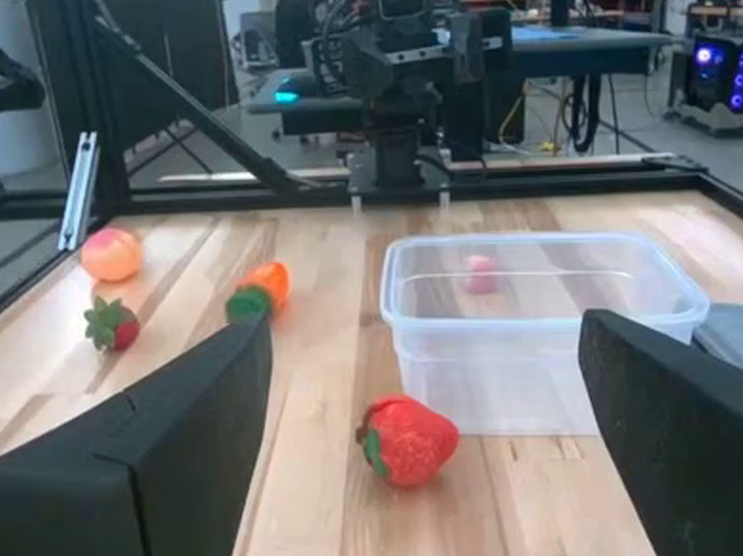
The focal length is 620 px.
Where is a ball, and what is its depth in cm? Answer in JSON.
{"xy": [112, 256], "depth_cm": 57.7}
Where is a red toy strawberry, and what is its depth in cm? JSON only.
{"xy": [407, 435], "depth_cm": 31.1}
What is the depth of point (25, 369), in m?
0.453
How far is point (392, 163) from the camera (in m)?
0.753
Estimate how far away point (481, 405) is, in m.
0.346
